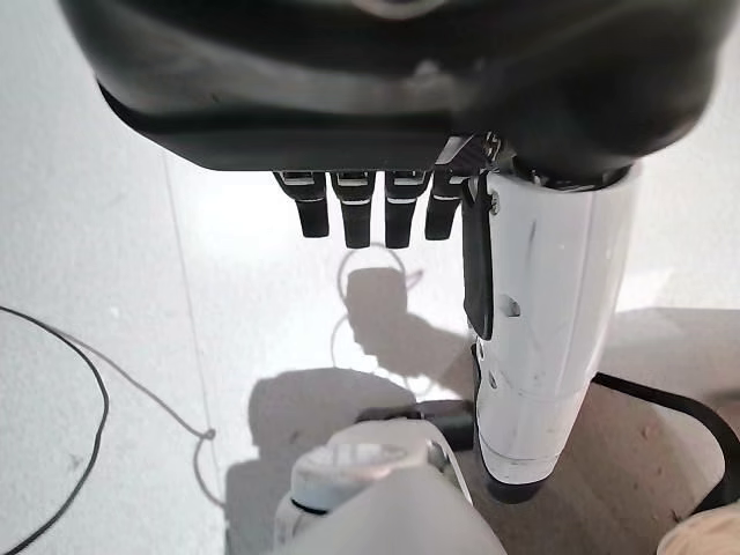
Q: Is point [186, 517] more in the foreground than point [168, 193]?
A: Yes
B: No
A: A
Q: Is point [126, 479] more in the foreground than point [39, 149]?
A: Yes
B: No
A: A
Q: is the camera less than 10 in away from point [194, 242]
A: No
B: Yes
A: A
Q: Checking: how far is point [168, 193] from point [194, 242]?
A: 5.8 in
B: 3.4 in
A: B
Q: In this picture, how far from the camera is point [331, 385]?
A: 9.9 in
B: 4.9 in
C: 20.1 in
D: 2.4 in
A: C
Q: depth from camera for point [581, 482]
A: 27.2 in
B: 13.7 in
C: 19.3 in
A: C
